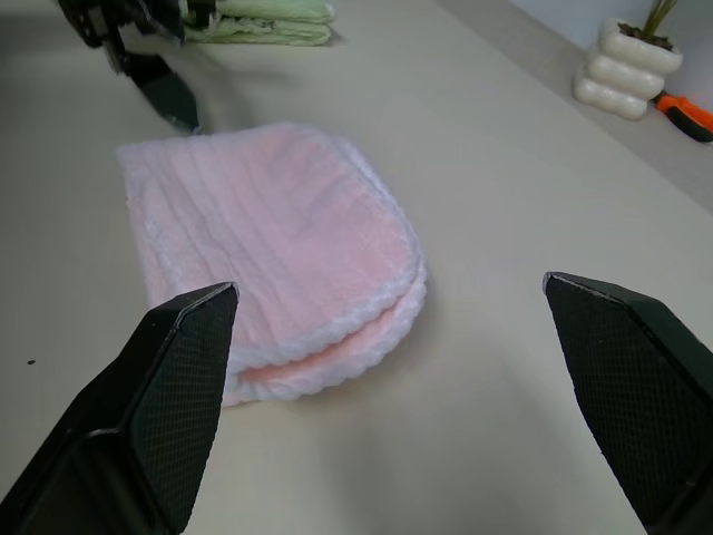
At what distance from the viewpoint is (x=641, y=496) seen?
6.8 centimetres

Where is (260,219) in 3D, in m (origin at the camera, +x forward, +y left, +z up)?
(0.238, 0.051, 0.025)

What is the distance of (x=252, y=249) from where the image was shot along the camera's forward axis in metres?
0.23

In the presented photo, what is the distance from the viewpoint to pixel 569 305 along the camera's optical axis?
0.09 m

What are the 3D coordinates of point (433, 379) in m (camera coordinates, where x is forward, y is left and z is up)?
(0.216, -0.039, -0.056)

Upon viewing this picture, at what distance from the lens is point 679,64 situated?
0.49m

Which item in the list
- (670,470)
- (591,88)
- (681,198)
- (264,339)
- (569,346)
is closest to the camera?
(670,470)

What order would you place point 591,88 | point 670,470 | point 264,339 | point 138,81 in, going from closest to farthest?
1. point 670,470
2. point 264,339
3. point 138,81
4. point 591,88

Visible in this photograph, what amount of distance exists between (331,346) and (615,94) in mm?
527

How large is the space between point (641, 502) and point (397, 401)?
0.14 m

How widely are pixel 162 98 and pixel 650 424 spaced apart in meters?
0.33

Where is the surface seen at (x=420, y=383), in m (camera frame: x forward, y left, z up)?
(0.212, -0.032, -0.058)

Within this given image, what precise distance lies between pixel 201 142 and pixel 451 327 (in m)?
0.18

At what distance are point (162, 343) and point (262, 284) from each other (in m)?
0.14

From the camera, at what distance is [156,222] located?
0.23 meters

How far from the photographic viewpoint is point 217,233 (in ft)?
0.75

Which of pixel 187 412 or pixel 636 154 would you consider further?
pixel 636 154

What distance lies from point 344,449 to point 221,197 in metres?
0.15

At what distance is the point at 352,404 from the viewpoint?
197 millimetres

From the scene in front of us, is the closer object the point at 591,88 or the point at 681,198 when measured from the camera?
the point at 681,198

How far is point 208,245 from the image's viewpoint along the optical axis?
223mm

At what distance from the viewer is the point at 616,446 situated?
0.244 ft

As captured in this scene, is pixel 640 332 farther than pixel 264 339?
No
